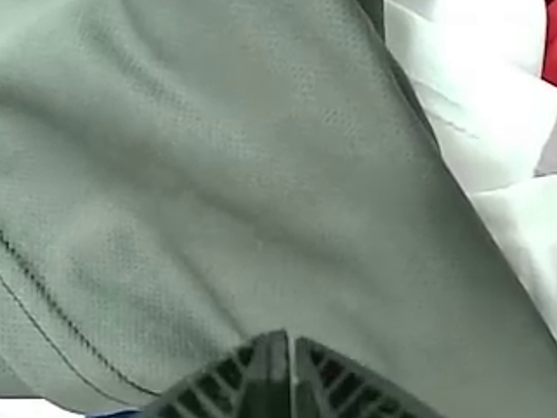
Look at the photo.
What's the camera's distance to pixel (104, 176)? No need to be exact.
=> Pixel (104, 176) sits about 21cm away.
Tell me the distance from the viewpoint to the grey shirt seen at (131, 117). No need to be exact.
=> It's about 19cm away.
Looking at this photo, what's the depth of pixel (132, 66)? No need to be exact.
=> It's about 19cm away.
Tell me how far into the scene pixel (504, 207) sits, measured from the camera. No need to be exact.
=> About 18cm from the camera.
